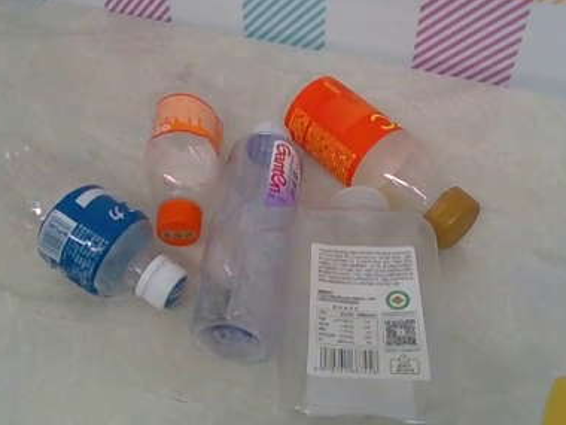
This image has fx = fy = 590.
If columns are counted from the image's left edge, is the blue-labelled bottle seen at column 93, row 239's column number minus the orange-labelled bottle seen at column 338, row 127's negative or positive? negative
If the robot visits the blue-labelled bottle seen at column 93, row 239 first and then the orange-labelled bottle seen at column 338, row 127, which way does it travel between them, right or left? right
